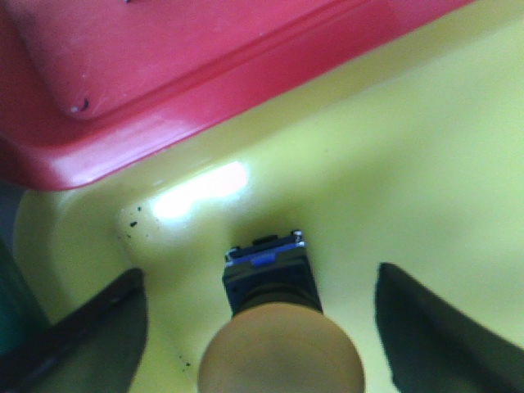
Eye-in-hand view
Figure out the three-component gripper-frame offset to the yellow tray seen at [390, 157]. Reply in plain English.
Along the gripper's own axes, the yellow tray seen at [390, 157] is offset from the fingertips by 1.9 in to the right, 1.0 in up and 2.3 in forward.
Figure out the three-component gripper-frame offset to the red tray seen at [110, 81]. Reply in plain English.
Along the gripper's own axes, the red tray seen at [110, 81] is offset from the fingertips by 2.5 in to the left, 2.1 in up and 2.6 in forward.
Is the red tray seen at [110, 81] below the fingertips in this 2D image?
No.
